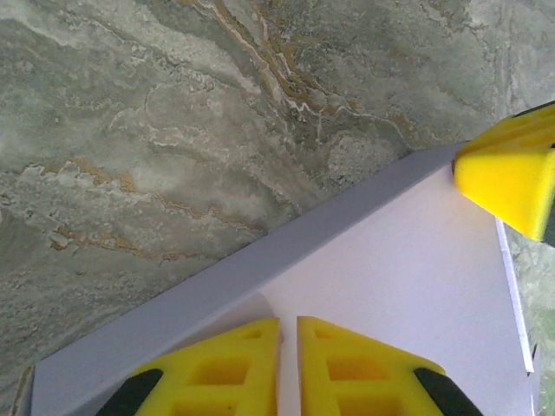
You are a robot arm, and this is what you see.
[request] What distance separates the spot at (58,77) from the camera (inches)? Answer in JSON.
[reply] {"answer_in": 3.9}
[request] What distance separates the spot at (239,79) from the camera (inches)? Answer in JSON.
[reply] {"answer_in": 5.3}
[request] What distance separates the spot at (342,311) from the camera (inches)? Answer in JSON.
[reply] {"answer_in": 4.4}
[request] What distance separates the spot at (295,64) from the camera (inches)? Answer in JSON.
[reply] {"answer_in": 5.9}
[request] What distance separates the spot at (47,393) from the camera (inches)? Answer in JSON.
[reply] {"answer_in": 3.1}
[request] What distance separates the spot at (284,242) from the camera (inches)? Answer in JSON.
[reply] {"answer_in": 4.9}
